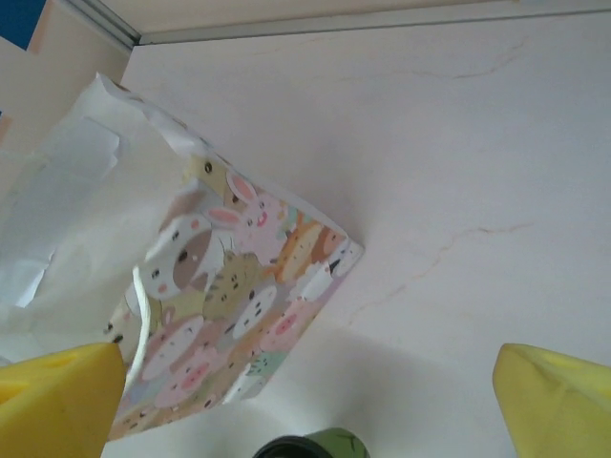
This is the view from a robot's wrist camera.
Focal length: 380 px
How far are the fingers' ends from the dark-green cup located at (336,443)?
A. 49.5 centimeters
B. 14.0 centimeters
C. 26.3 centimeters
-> C
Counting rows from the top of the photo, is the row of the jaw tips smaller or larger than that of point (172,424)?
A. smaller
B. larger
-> A
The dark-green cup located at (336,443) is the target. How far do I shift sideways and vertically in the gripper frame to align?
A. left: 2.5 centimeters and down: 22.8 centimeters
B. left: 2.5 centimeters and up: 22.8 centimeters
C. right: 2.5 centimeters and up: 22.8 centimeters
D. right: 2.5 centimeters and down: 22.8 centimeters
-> D
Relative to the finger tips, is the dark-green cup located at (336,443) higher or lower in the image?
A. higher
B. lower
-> B
